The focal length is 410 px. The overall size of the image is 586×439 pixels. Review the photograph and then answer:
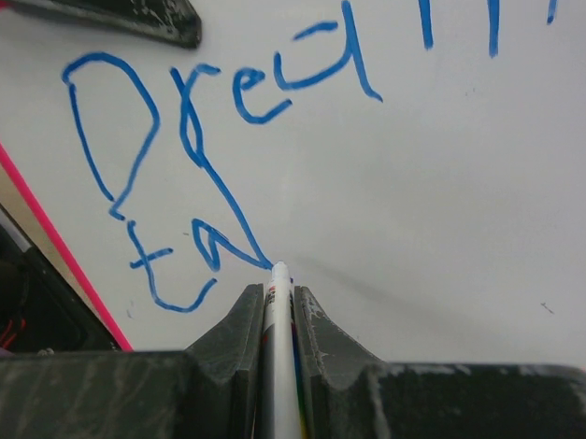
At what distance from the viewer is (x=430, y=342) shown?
0.229 meters

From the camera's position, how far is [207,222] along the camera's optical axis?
20.3 cm

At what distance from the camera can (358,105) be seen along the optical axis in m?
0.180

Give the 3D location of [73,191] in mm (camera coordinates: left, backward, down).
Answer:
(108, -197, -14)

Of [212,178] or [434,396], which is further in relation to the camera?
[212,178]

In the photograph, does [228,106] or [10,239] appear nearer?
[228,106]

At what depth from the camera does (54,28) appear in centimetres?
16.9

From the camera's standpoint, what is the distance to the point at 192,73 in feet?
0.577

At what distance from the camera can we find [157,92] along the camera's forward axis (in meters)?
0.179

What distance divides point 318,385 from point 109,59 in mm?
168

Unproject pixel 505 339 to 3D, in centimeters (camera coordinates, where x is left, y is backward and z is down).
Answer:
(-11.9, -22.7, 6.8)

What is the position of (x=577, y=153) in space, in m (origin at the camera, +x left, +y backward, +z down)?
(-0.129, -0.186, -0.030)

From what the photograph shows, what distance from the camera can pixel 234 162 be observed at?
191mm

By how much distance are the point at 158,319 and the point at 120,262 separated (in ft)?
0.131

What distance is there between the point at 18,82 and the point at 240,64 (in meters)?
0.100

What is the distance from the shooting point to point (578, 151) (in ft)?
0.608

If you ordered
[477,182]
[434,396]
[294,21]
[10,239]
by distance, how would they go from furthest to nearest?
[10,239]
[477,182]
[294,21]
[434,396]

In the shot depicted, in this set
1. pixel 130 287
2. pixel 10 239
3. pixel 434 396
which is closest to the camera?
pixel 434 396

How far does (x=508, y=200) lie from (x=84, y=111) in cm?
20.2

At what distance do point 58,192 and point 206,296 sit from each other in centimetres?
9.1

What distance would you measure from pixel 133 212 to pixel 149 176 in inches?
0.85

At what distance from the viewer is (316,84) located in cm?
17.7

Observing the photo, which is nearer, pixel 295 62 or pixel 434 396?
pixel 434 396
